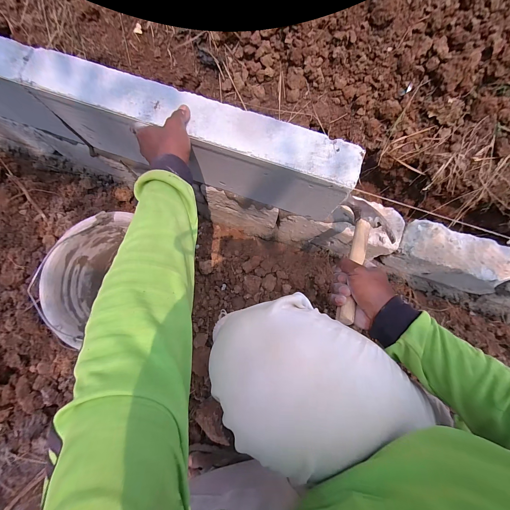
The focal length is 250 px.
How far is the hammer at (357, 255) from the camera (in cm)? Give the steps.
Edge pixels: (357, 197), (350, 325)
Real size across the view ≈ 21.7 cm
Apparent size = √((357 - 350)² + (325 - 197)²) = 128 px
Depth = focal length × real size / apparent size = 250 × 21.7 / 128 = 42.4 cm
